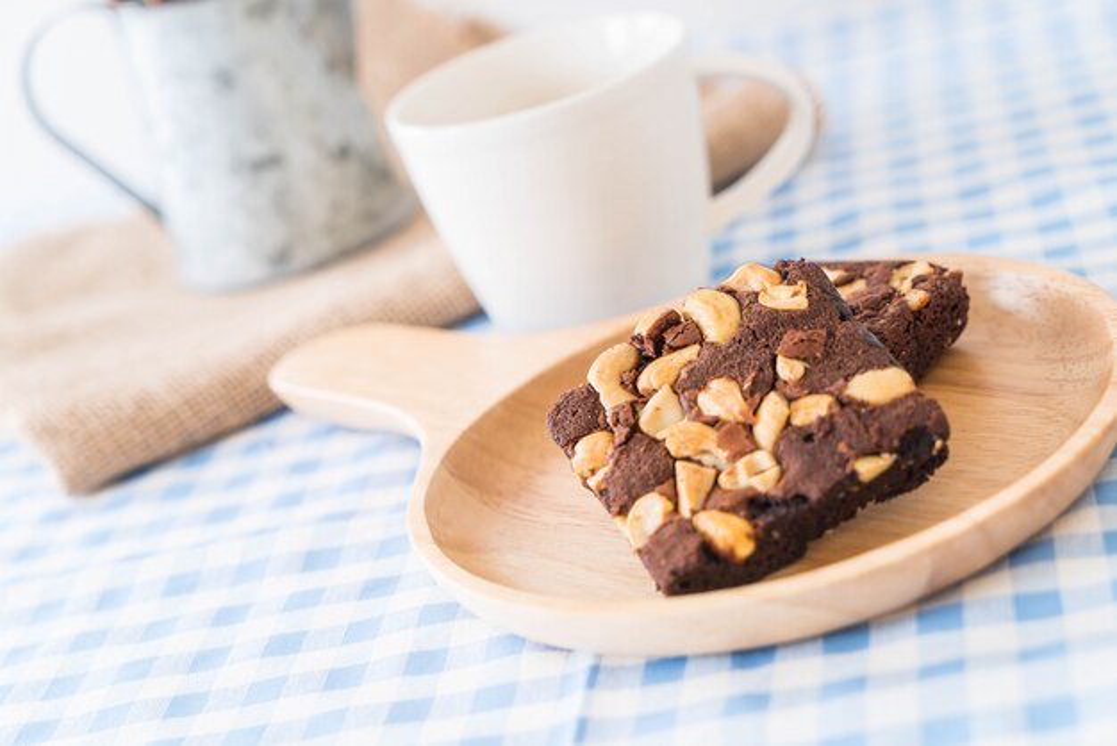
3D distance between the white ceramic mug seen at column 580, row 165 and the brownie with nuts seen at column 744, row 425:
118 millimeters
depth of the mug rim:
590 millimeters
the brownie with nuts seen at column 744, row 425 physical width:
60 millimeters
